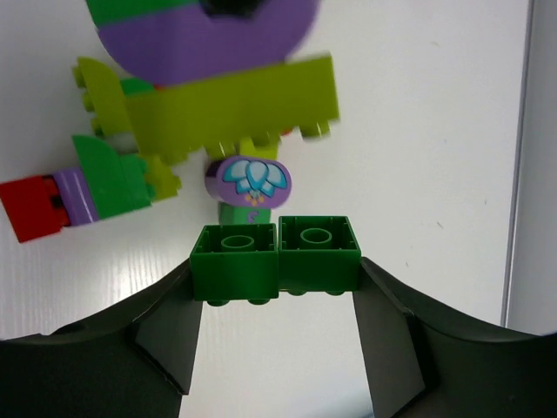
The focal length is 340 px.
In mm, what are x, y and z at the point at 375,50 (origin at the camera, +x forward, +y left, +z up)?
(344, -92, 165)

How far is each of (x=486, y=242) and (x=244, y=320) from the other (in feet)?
1.180

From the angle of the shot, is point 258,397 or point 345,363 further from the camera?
point 345,363

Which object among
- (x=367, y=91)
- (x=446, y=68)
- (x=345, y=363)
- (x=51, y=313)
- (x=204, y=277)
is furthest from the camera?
(x=446, y=68)

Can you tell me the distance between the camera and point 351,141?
0.341m

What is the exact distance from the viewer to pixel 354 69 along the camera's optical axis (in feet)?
1.097

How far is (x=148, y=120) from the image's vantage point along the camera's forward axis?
10.1cm

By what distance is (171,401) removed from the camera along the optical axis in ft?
0.323

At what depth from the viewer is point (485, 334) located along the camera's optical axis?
0.064m

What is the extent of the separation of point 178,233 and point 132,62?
0.189 m

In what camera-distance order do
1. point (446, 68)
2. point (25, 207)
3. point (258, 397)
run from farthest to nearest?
1. point (446, 68)
2. point (258, 397)
3. point (25, 207)

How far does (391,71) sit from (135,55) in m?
0.320

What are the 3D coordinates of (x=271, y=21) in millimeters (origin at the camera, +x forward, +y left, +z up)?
(91, 4, 51)

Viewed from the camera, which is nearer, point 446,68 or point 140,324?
point 140,324

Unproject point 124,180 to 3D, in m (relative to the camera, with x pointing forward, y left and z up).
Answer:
(0.192, 0.091, 0.018)

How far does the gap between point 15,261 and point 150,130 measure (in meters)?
0.191

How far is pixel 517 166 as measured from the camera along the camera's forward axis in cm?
50.4

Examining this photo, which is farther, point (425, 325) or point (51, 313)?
point (51, 313)

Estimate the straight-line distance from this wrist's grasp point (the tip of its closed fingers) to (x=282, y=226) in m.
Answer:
0.016

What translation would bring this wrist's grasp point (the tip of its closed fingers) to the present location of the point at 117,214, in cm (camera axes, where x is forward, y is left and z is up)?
(4.3, 9.2, 2.1)

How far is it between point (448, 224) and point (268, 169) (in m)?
0.273

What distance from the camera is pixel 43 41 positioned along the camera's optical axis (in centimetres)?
21.8

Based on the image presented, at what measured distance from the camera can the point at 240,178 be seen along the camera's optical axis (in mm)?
258

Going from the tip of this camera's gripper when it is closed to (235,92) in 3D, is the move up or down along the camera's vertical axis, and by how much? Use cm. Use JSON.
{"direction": "up", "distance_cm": 5.6}

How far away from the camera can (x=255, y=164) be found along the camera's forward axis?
0.262m

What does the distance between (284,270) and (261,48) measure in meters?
0.076

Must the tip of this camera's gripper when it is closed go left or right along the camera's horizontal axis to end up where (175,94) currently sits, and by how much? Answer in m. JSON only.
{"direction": "left", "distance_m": 0.029}
